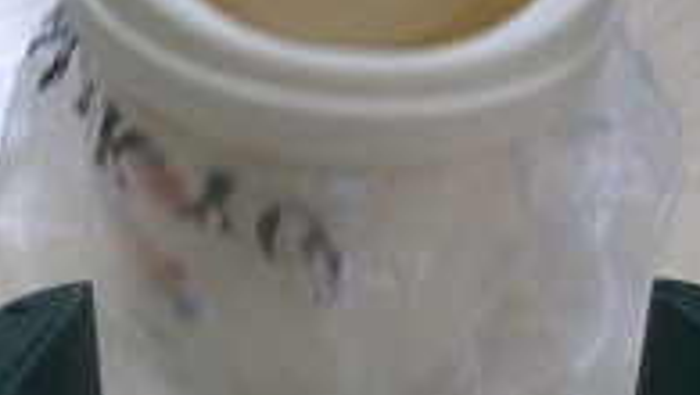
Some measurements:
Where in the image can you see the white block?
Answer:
not in view
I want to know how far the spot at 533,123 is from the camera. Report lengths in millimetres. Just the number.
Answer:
171
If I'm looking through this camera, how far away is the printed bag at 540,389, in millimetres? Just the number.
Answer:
226
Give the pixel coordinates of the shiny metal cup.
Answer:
not in the image
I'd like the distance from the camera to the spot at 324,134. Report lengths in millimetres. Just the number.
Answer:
155
